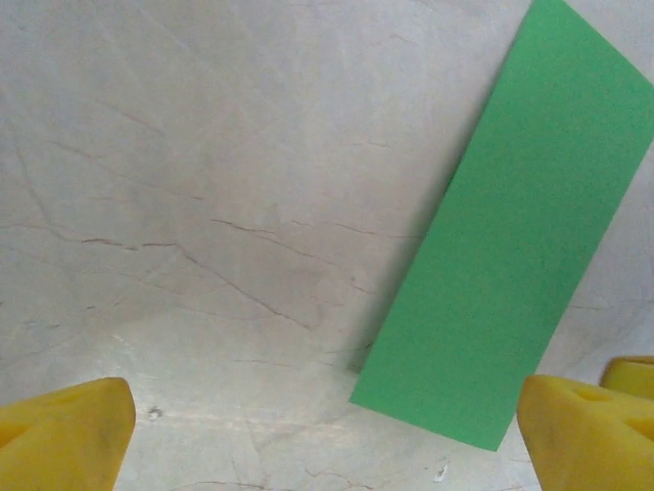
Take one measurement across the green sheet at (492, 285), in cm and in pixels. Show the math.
Actual size ≈ 20.2 cm
Edges: (426, 428), (606, 41)
Size in pixels = sqrt((606 - 426)^2 + (428 - 41)^2) = 427 px
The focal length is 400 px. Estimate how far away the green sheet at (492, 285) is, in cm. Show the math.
Depth = focal length * actual size / size in pixels = 400 * 20.2 / 427 = 18.9 cm
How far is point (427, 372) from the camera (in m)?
0.174
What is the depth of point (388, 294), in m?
0.169
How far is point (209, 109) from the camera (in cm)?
13.4
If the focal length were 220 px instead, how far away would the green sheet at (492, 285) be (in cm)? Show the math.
Depth = focal length * actual size / size in pixels = 220 * 20.2 / 427 = 10.4 cm
